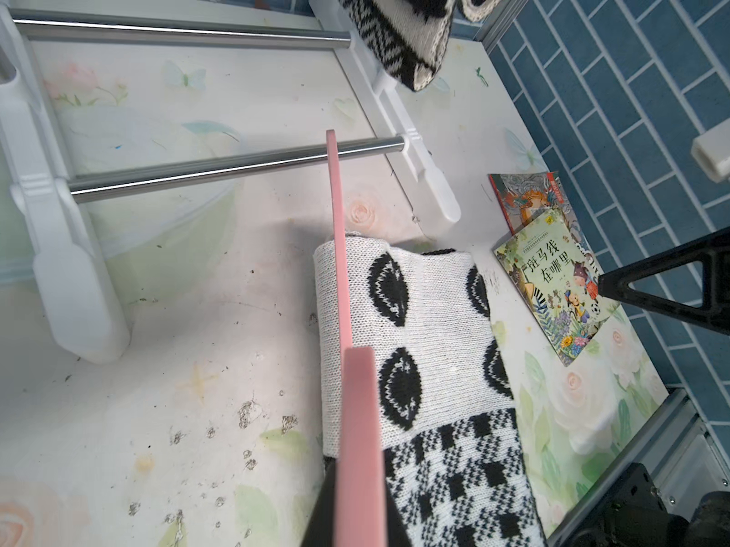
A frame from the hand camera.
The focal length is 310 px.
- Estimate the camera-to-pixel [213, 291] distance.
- Approximately 274 mm
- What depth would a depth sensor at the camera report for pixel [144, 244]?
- Approximately 264 mm
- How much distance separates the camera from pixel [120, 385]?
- Approximately 222 mm
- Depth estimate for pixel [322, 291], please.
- Approximately 248 mm
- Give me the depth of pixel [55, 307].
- Approximately 192 mm
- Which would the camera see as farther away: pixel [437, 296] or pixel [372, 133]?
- Pixel [372, 133]
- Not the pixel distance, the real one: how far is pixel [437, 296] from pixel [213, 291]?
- Approximately 209 mm
